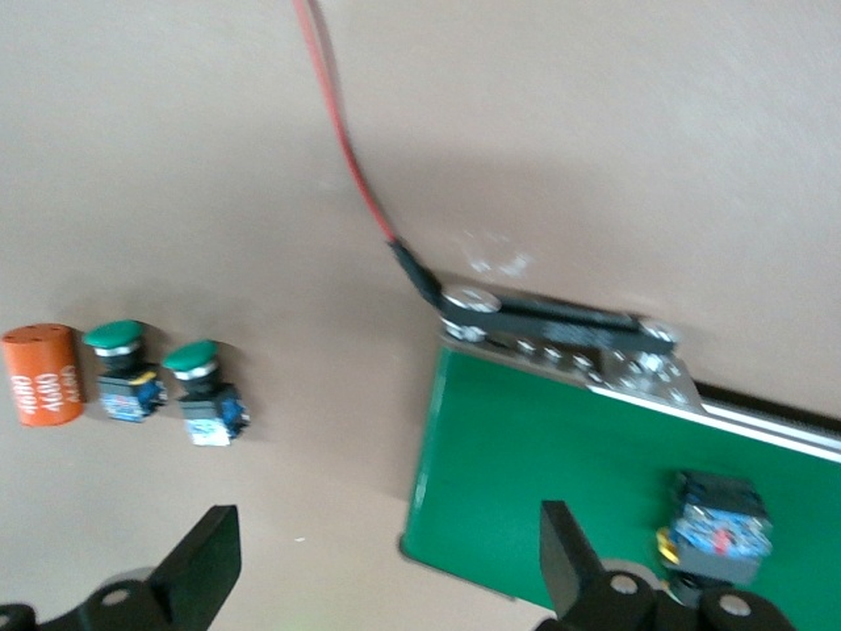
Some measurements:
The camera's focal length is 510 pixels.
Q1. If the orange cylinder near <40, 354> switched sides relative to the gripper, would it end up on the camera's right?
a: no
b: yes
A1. b

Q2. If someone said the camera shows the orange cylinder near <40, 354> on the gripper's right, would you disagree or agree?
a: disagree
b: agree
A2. a

